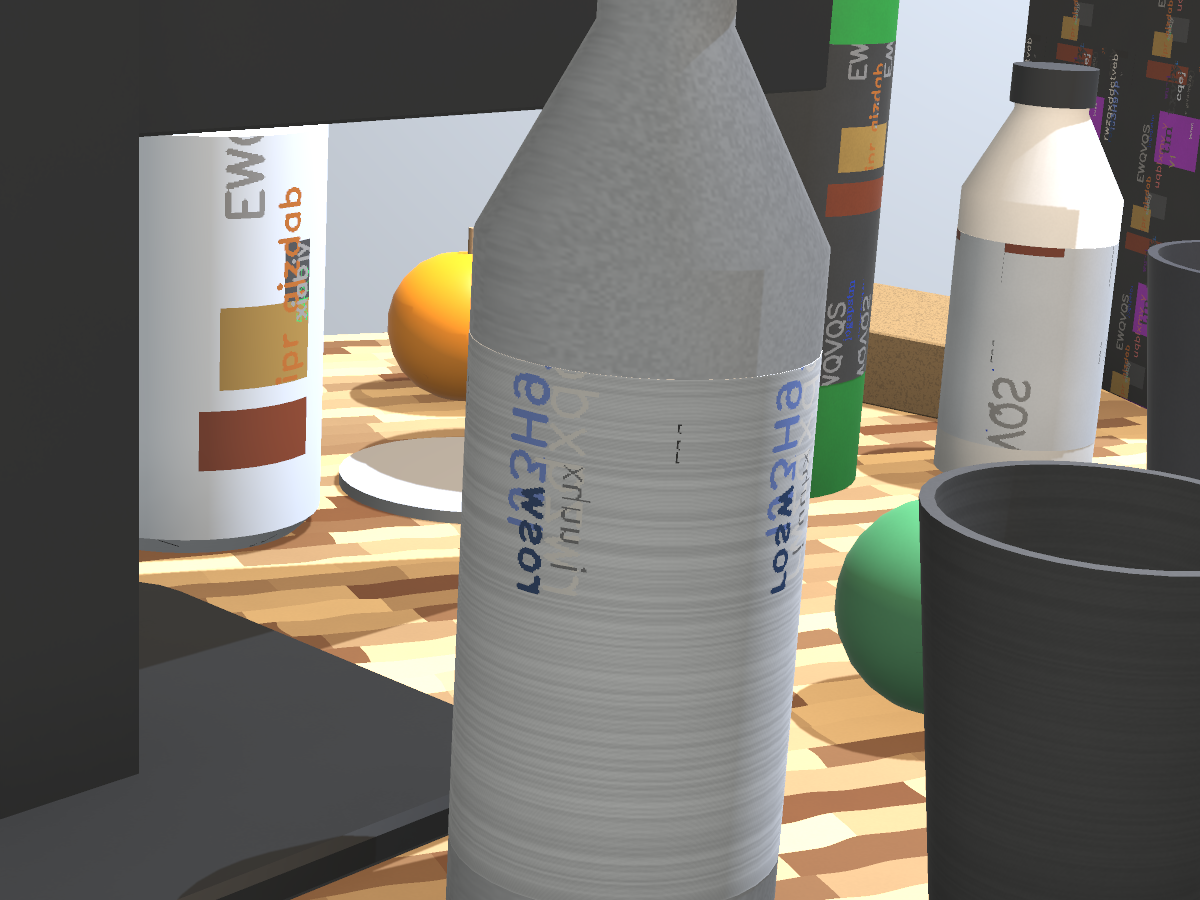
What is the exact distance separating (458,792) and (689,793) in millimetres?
50

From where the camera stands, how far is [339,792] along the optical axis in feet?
1.548

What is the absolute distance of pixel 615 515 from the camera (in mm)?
394

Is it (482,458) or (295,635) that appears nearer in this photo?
(482,458)

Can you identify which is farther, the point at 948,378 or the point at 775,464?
the point at 948,378

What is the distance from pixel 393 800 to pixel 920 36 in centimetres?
315.5

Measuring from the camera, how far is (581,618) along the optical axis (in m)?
0.400

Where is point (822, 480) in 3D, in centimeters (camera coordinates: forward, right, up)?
(74.9, 7.7, -1.1)

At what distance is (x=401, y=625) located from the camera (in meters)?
0.603

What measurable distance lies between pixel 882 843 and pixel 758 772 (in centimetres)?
7.7

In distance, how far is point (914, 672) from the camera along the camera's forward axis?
0.537m

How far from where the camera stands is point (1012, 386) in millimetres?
762

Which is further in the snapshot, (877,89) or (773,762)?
(877,89)

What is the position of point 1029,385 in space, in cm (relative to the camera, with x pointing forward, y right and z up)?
(76.1, 15.1, 2.3)

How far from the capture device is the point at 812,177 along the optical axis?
71.3 centimetres

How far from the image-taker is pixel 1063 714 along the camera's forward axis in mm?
393

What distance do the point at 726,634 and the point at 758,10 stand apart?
272 mm
